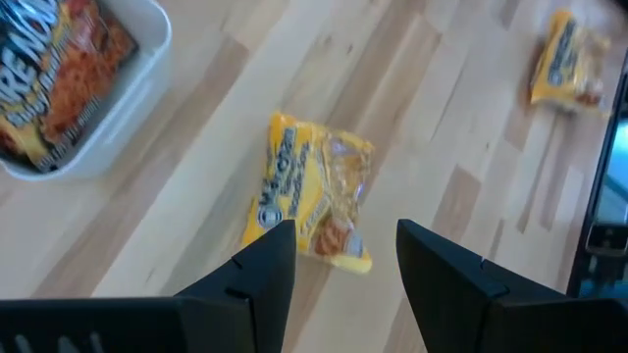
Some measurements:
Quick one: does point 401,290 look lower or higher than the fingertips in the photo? lower
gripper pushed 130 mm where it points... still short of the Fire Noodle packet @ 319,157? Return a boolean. true
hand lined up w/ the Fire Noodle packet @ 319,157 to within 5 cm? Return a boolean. true
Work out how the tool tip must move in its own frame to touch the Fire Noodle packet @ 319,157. left: 9 mm; down: 25 mm; forward: 186 mm
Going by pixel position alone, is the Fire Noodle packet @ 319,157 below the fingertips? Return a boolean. false
